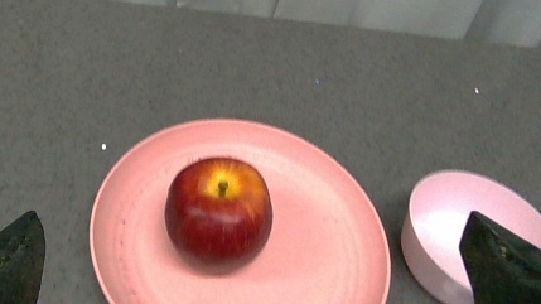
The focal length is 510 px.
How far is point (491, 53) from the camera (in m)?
0.68
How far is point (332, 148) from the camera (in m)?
0.50
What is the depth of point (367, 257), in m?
0.39
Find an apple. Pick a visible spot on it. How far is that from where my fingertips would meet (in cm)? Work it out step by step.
Where the fingertips would meet: pixel (253, 227), depth ≈ 10.2 cm
Apple: pixel (218, 208), depth ≈ 33.5 cm
Forward = object depth - fingertip depth = 33.5 - 10.2 = 23.3 cm
Right of the fingertips ≈ 0.1 cm
Down from the fingertips ≈ 3.0 cm
Distance = √(forward² + right² + down²) = √(23.3² + 0.1² + 3.0²) = 23.5 cm
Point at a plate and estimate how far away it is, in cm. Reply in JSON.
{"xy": [303, 293], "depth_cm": 37.7}
